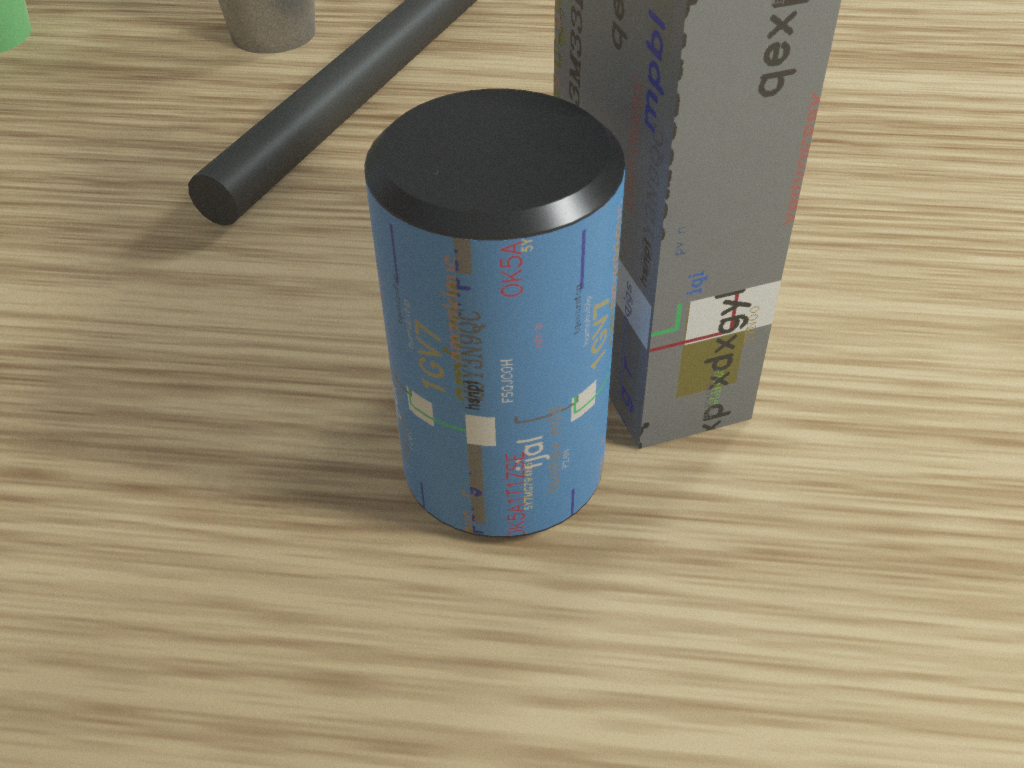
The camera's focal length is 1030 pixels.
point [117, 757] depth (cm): 27.3
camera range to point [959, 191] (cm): 45.5
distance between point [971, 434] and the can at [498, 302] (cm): 19.2
